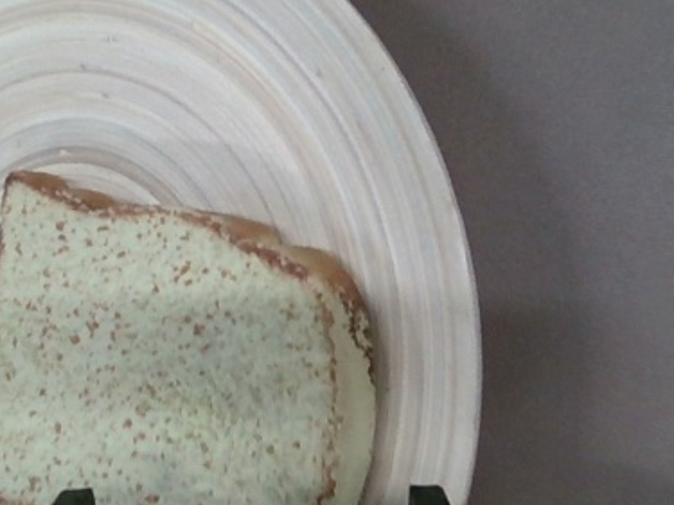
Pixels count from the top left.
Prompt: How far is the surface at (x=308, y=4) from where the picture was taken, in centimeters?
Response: 18.8 centimetres.

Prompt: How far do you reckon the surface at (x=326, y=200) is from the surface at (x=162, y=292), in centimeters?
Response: 6.0 centimetres.

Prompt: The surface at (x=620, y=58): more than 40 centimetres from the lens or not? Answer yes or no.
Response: No.

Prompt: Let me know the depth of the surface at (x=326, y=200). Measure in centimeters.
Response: 19.9 centimetres.

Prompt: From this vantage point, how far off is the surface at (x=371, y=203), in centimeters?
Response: 19.0 centimetres.

